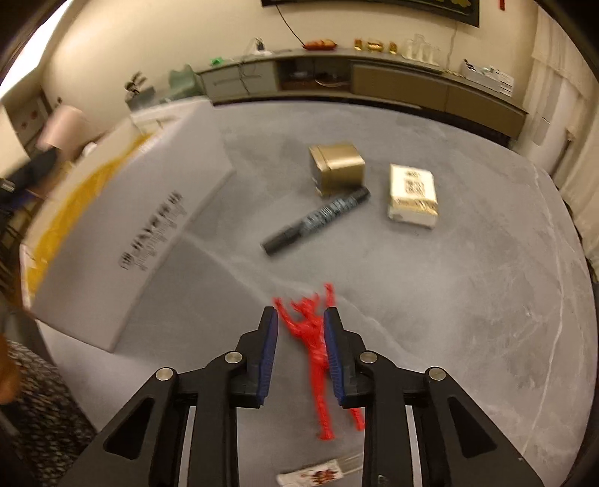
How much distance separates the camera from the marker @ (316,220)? About 9.1 in.
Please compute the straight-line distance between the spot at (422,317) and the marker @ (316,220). About 5.4 in.
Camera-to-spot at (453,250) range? About 8.1 in.
